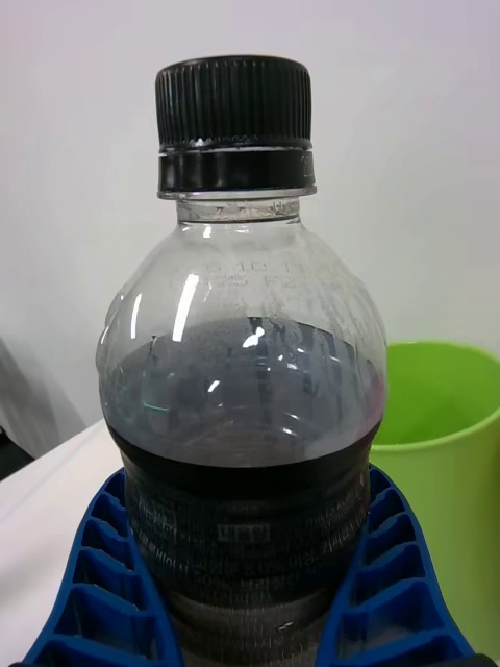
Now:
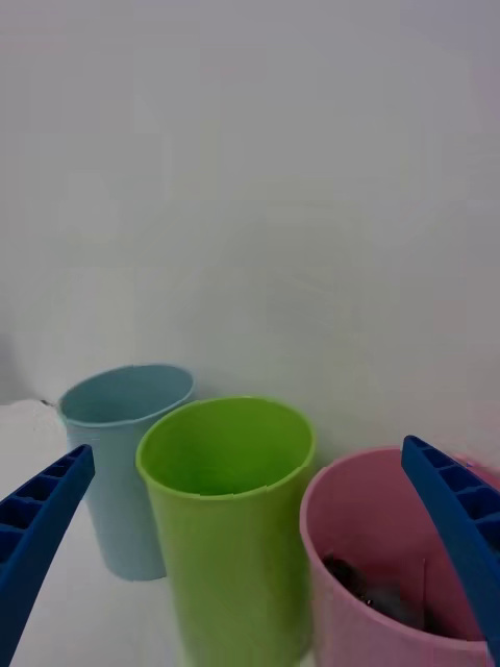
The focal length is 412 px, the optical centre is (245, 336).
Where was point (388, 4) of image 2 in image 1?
out of view
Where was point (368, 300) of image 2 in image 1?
out of view
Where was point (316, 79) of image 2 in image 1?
out of view
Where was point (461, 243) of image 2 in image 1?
out of view
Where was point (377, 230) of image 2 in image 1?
out of view
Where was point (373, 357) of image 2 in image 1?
out of view
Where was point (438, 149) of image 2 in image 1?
out of view
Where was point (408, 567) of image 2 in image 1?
out of view
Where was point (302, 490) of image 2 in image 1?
out of view
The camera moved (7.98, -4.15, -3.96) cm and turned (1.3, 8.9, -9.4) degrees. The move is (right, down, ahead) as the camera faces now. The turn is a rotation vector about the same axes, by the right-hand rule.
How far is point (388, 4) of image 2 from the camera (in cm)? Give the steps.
Same point in image 1: out of view, so can't triangulate
Depth by eye: about 30.8 cm
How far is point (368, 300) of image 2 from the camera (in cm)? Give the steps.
Same point in image 1: out of view, so can't triangulate
Depth by eye: about 39.2 cm
